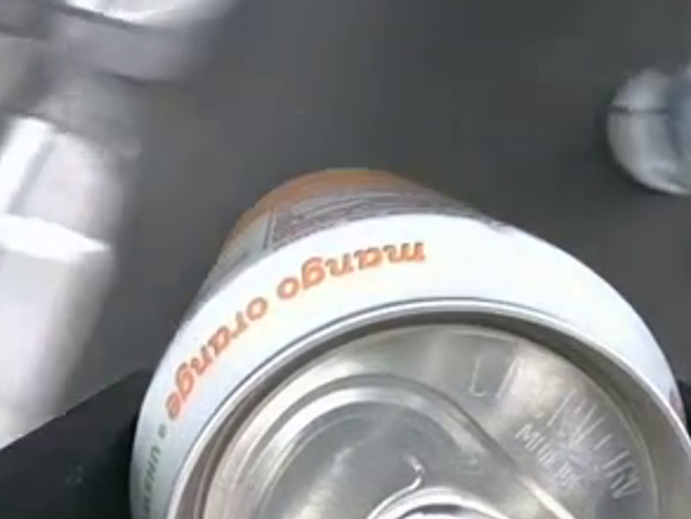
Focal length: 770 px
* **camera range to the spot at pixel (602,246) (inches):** 14.2
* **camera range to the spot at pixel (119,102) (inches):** 12.4
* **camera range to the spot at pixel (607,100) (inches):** 14.2
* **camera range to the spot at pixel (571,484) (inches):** 3.2
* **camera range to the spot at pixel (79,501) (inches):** 2.9
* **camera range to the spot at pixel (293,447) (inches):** 3.0
